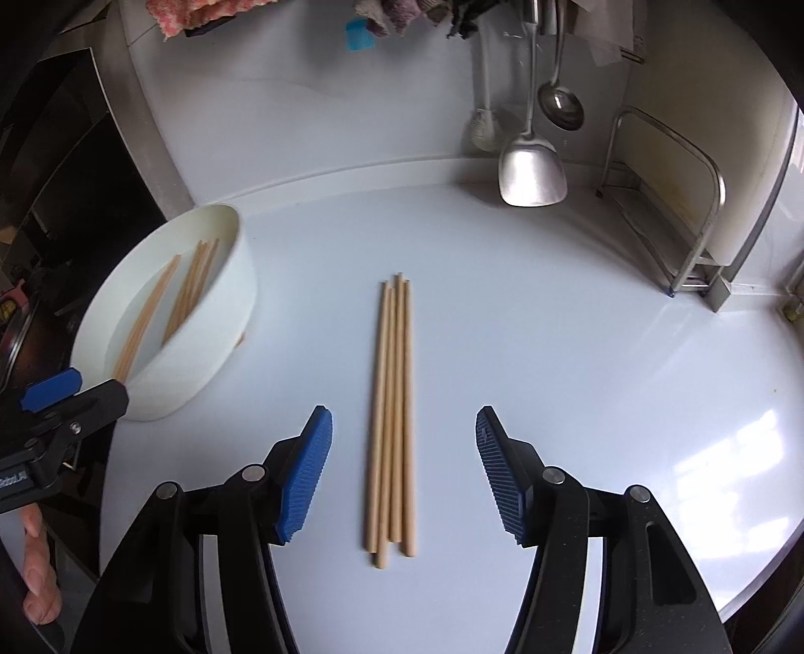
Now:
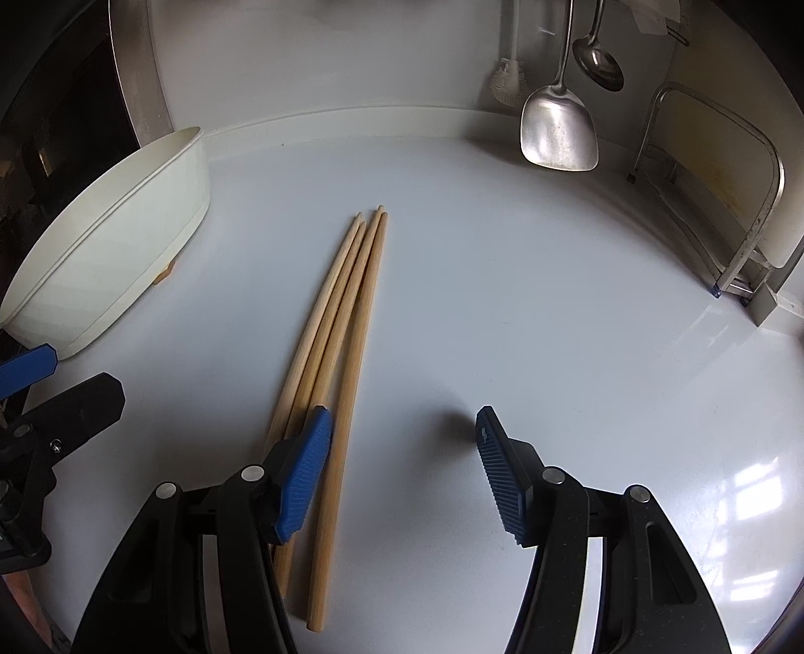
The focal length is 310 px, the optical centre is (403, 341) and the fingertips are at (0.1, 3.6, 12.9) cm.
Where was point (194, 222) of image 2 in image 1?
[253, 295]
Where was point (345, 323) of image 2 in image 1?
[401, 372]
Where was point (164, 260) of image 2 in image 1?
[238, 330]
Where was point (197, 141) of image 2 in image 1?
[245, 230]
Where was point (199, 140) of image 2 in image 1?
[245, 228]
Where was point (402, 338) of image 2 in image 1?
[438, 377]
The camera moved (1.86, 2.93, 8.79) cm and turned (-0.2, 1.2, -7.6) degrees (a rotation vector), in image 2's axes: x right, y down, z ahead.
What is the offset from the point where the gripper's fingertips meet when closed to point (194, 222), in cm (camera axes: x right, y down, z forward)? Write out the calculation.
In image 1: (253, 295)
Lens distortion: too large to triangulate
Depth by eye ≈ 19.9 cm
Right of the camera ≈ -17.3 cm
Down from the camera ≈ -9.8 cm
From the fingertips = (right, down, depth) - fingertips = (-17.3, -9.8, 19.9) - (0.1, 3.6, 12.9) = (-17.4, -13.4, 7.0) cm
Would the fingertips close on that exact spot? no
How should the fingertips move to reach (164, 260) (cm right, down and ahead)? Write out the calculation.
In image 1: (238, 330)
Lens distortion: too large to triangulate
Depth by eye ≈ 17.5 cm
Right of the camera ≈ -17.9 cm
Down from the camera ≈ -6.1 cm
From the fingertips = (right, down, depth) - fingertips = (-17.9, -6.1, 17.5) - (0.1, 3.6, 12.9) = (-18.0, -9.7, 4.6) cm
Would the fingertips close on that exact spot? no
